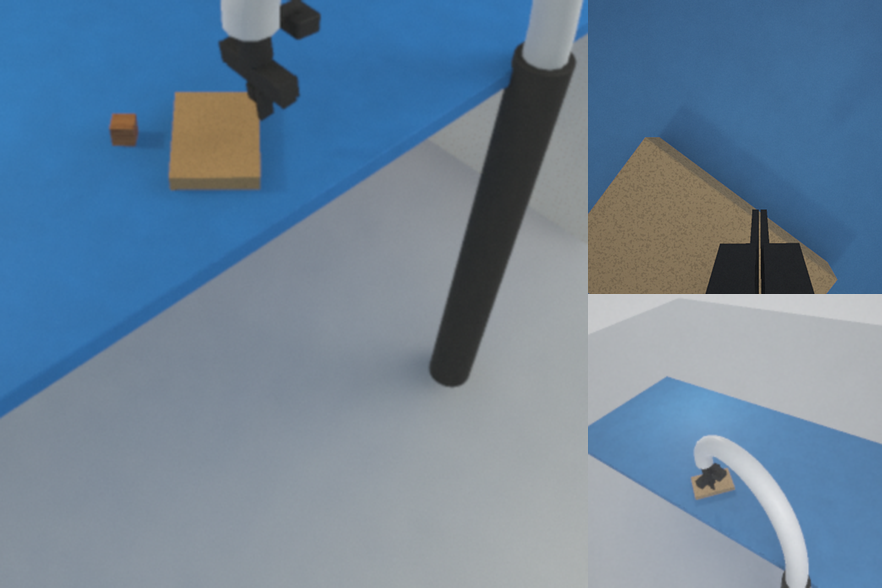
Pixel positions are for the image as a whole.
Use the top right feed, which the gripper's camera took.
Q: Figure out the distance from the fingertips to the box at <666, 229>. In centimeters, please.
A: 7.3 cm.
